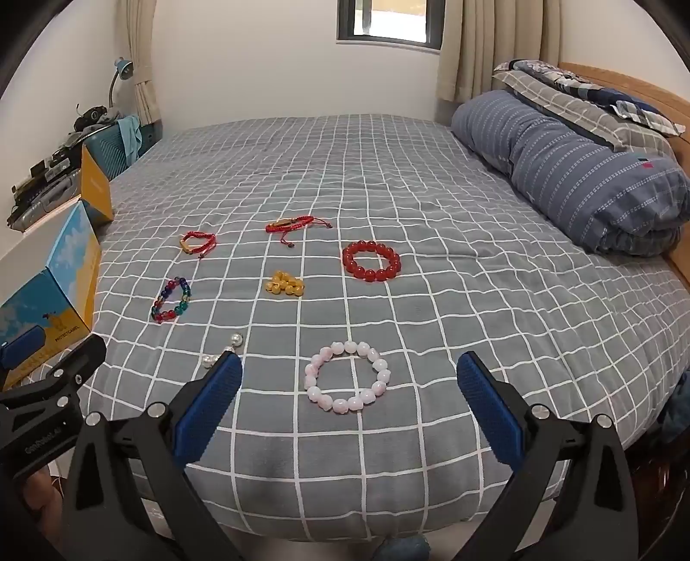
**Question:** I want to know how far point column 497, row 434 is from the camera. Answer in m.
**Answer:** 0.067

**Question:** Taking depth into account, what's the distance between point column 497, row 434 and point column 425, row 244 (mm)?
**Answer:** 320

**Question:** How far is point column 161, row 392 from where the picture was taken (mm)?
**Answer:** 181

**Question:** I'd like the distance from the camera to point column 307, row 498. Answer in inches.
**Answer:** 5.3

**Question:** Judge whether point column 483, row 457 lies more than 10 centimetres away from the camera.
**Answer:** yes

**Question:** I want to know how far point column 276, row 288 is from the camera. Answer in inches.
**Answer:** 11.4

